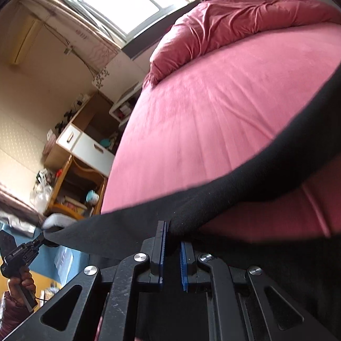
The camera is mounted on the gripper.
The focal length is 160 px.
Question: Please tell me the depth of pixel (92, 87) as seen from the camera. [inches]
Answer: 65.8 in

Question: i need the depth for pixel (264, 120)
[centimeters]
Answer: 27.1 cm

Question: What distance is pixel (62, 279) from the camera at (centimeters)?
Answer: 70.7 cm

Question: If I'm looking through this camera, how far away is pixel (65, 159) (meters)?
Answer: 1.327 m

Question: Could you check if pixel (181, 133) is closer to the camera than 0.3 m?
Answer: no

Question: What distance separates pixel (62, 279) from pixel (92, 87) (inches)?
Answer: 80.2 in

